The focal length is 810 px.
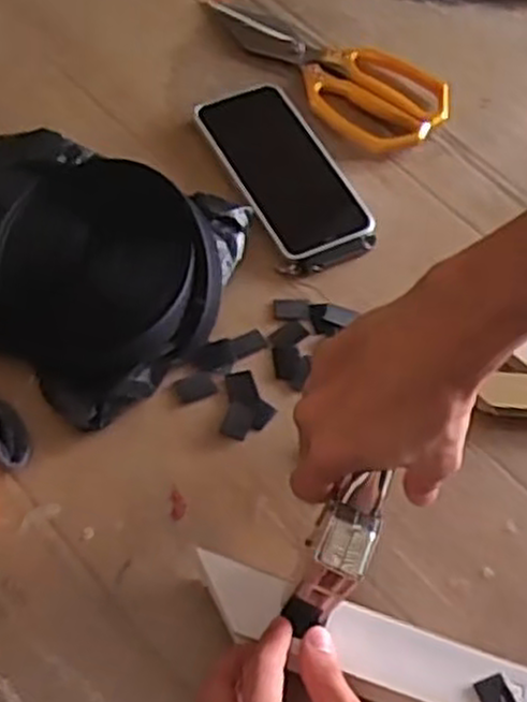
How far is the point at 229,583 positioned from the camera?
440 millimetres

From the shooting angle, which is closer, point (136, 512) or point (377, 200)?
point (136, 512)

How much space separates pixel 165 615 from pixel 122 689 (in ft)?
0.154

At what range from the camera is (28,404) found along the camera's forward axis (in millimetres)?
508

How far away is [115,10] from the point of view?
711mm

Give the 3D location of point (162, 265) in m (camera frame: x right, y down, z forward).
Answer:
(-0.066, -0.055, 0.531)

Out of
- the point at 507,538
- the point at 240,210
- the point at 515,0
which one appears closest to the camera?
the point at 507,538

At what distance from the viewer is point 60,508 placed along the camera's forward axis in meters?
0.480

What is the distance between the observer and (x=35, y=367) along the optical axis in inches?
20.08

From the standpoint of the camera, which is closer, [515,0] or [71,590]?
[71,590]

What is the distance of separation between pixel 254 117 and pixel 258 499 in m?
0.311

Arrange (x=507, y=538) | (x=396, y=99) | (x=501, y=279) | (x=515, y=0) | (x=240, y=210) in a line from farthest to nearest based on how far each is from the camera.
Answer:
(x=515, y=0) → (x=396, y=99) → (x=240, y=210) → (x=507, y=538) → (x=501, y=279)

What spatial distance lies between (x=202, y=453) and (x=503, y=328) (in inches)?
8.92

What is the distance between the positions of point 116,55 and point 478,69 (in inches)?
12.22

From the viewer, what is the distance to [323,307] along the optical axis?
576mm

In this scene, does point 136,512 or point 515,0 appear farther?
point 515,0

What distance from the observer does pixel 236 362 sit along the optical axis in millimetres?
546

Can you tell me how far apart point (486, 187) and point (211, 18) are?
0.279 m

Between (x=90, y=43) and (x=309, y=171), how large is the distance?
22.8cm

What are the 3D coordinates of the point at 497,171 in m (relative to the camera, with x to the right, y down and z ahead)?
(0.187, -0.143, 0.666)

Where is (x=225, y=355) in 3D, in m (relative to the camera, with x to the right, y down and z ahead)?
(-0.025, 0.003, 0.547)

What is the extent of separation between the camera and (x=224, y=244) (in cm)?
56.6

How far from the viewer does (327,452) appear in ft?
1.270
